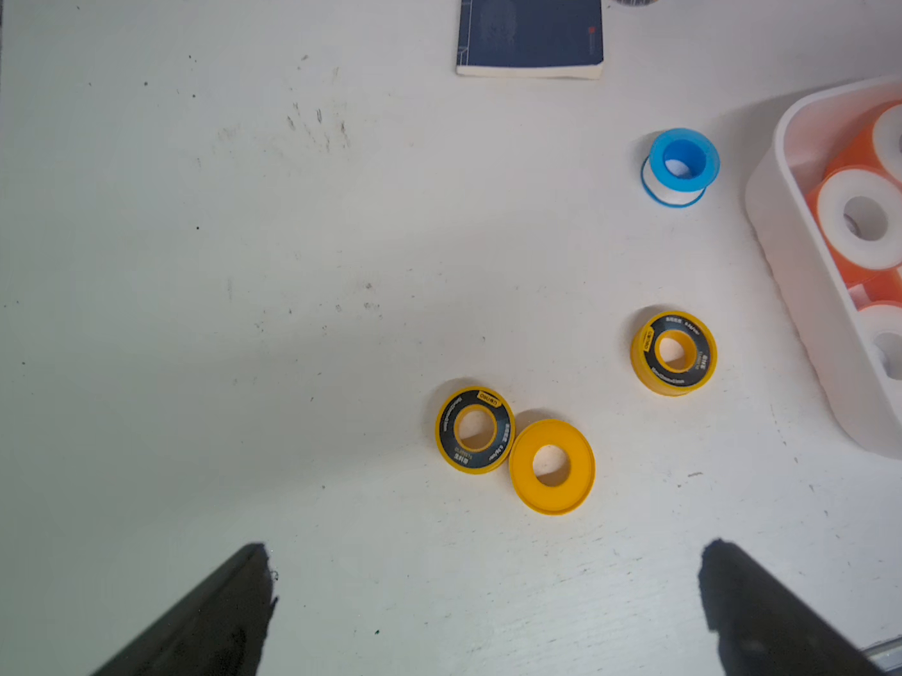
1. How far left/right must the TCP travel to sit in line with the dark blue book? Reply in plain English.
About 1 inch right, I think.
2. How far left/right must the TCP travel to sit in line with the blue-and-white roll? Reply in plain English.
About 6 inches right, I think.
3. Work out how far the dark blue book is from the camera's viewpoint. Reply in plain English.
15 inches.
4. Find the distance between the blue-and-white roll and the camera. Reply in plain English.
That's 14 inches.
